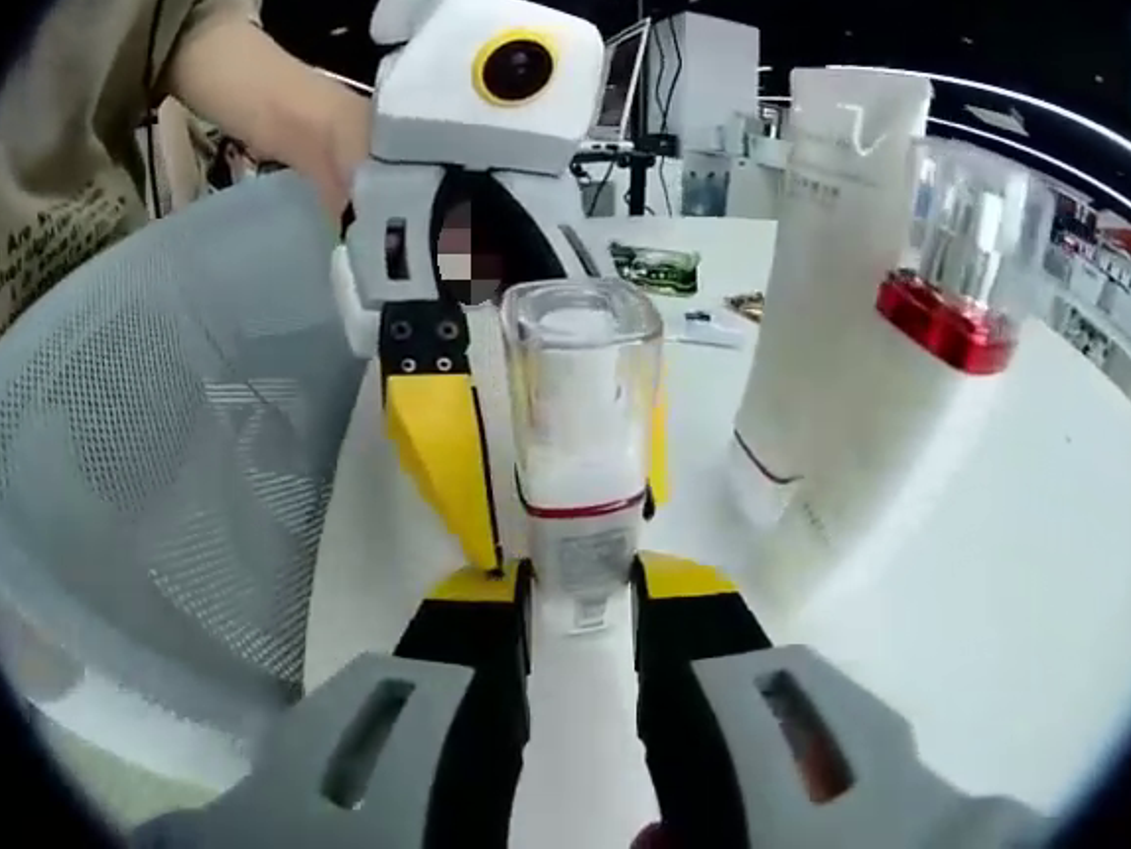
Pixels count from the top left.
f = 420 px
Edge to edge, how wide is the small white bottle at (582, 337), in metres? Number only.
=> 0.026
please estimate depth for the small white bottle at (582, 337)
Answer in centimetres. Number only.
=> 6.9
